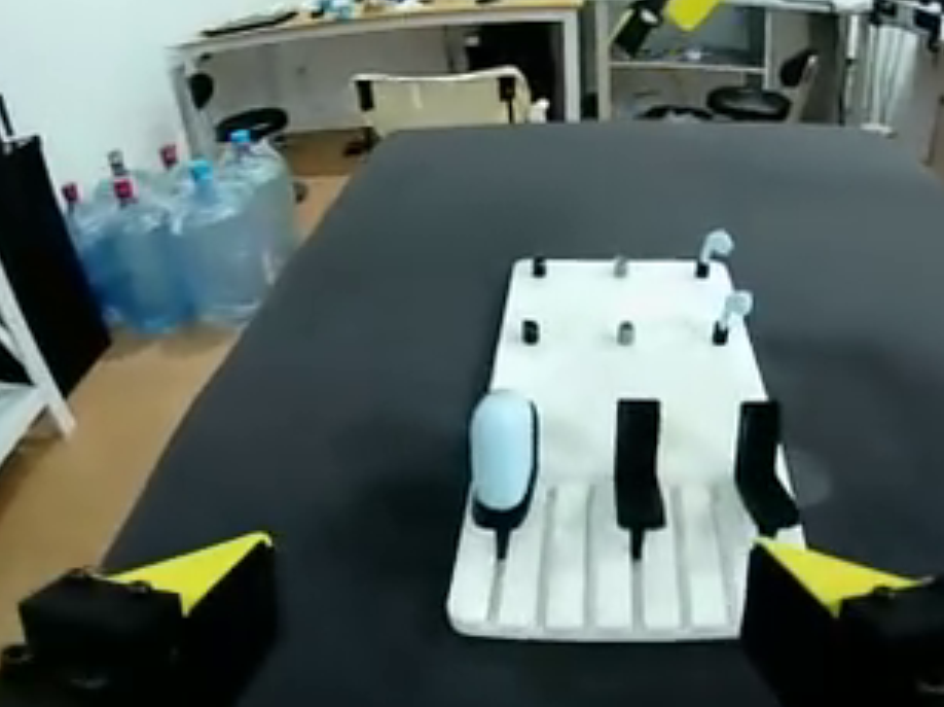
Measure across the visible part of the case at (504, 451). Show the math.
True size ≈ 6.0 cm
Opposite edges: (504, 390), (504, 532)
Size in pixels = 532 - 390 = 142 px
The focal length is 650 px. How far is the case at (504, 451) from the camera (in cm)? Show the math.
Depth = focal length × true size / size in pixels = 650 × 6.0 / 142 = 27.5 cm
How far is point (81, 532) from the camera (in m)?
1.16
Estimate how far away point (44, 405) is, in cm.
137.6
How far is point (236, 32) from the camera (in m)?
2.33
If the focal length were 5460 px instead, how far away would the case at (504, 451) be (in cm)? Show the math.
Depth = focal length × true size / size in pixels = 5460 × 6.0 / 142 = 230.7 cm
